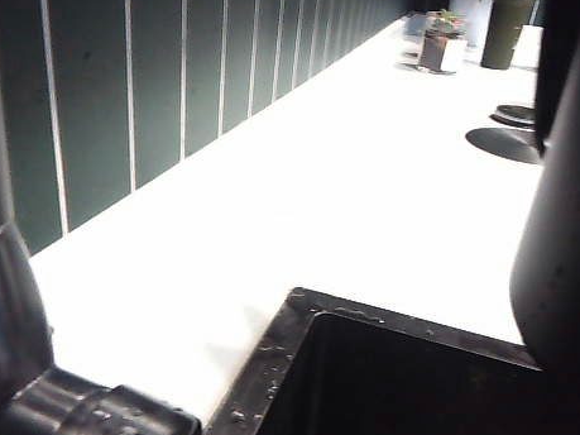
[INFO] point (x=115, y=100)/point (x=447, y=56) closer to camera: point (x=115, y=100)
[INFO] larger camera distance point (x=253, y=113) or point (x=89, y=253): point (x=253, y=113)
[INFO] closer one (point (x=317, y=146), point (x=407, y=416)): point (x=407, y=416)
